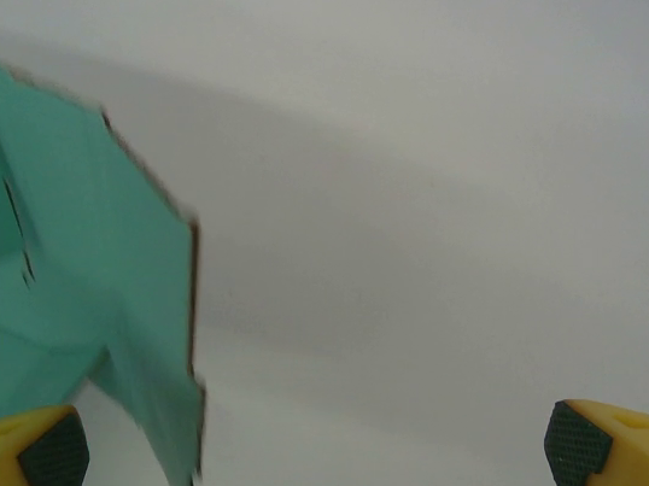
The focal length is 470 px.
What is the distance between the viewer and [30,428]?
78 mm

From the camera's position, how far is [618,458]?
0.246 feet

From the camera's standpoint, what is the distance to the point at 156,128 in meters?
0.27

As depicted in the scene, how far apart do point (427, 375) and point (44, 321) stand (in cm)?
18.1

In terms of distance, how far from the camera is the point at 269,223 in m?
0.25

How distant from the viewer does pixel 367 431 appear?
0.21 metres

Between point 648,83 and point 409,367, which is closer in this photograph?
point 409,367

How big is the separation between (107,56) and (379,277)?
0.692ft

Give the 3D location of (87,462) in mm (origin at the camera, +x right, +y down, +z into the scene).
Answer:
(-49, 45, 94)

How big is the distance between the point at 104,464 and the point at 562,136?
1.017 ft

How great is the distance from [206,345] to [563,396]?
175 mm

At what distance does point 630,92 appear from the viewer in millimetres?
325

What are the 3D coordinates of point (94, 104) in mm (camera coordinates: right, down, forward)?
(-132, -80, 267)

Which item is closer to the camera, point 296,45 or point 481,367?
point 481,367

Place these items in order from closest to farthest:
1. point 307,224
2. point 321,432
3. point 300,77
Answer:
1. point 321,432
2. point 307,224
3. point 300,77

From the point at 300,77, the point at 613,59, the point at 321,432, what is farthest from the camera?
the point at 613,59

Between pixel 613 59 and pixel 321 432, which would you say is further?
pixel 613 59

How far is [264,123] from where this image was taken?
27.6cm

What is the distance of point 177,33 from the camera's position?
0.975 feet

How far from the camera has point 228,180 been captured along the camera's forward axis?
25.7 centimetres

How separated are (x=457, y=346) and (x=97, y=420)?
0.17 meters

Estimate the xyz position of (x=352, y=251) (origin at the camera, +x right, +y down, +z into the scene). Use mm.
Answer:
(15, 4, 249)
